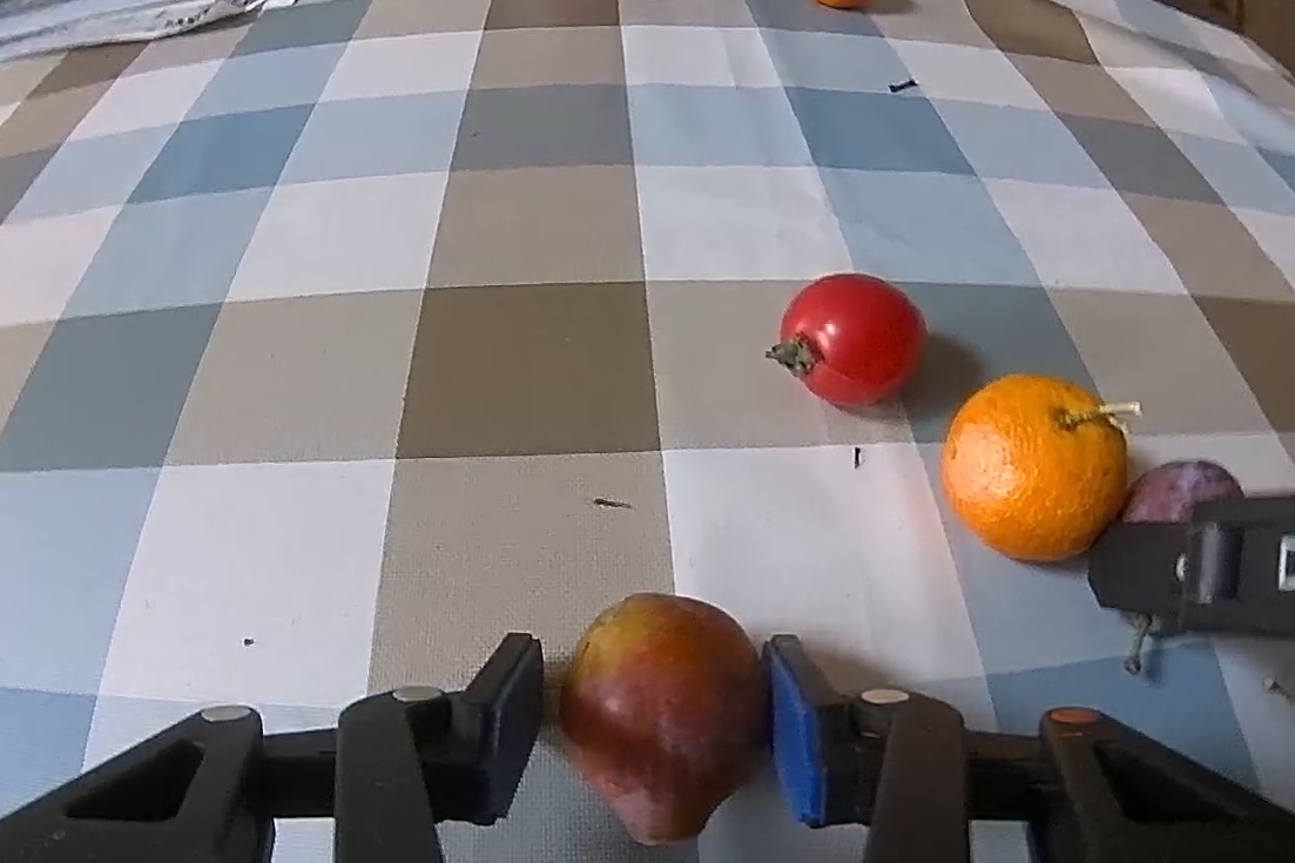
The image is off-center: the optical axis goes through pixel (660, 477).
Measured from the camera, what are the coordinates of the reddish pear along x right, y up, z backward? Please use inches.
Answer:
(0.0, -1.5, -5.0)
